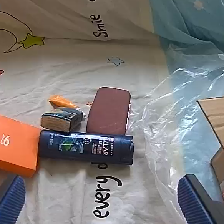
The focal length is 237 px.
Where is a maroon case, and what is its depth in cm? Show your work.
Pixel: (109, 112)
Edges: (90, 108), (128, 114)
Apparent size = √((128 - 90)² + (114 - 108)²) = 38 px
Real size ≈ 6.4 cm
Depth = focal length · real size / apparent size = 237 · 6.4 / 38 = 39.9 cm
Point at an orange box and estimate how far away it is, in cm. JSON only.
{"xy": [3, 147], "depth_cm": 29.6}
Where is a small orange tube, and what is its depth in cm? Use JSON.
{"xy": [61, 101], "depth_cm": 40.1}
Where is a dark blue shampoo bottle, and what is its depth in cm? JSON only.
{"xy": [86, 148], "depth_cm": 32.2}
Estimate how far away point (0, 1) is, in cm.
46.4
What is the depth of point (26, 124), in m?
0.345
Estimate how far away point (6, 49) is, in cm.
51.9
